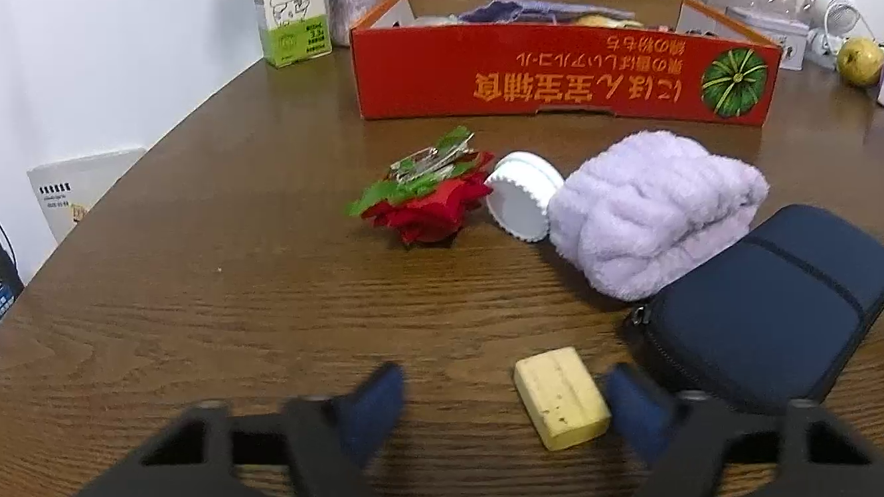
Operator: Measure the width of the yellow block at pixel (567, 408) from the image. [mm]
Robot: approx. 23 mm
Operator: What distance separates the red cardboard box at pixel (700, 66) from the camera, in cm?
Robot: approx. 32.7 cm
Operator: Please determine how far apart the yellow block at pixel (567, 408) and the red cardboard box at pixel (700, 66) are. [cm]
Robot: approx. 28.7 cm
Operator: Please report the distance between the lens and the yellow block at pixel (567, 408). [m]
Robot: approx. 0.145 m
